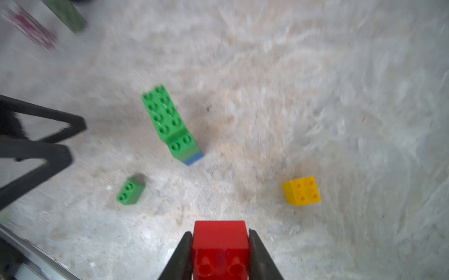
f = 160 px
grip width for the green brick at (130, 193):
3.0 cm
